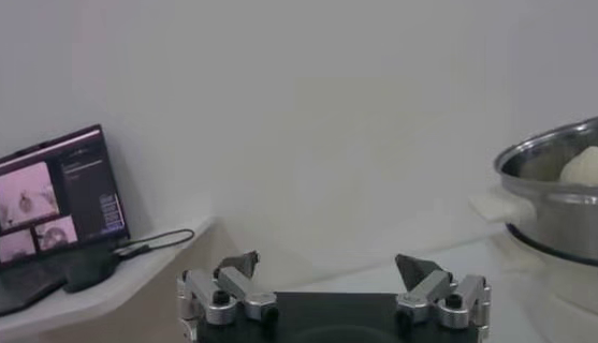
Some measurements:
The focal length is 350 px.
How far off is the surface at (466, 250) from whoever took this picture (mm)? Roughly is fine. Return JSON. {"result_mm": 674}
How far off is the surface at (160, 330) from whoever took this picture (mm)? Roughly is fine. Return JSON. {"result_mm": 848}
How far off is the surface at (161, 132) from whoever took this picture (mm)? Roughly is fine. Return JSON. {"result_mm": 772}
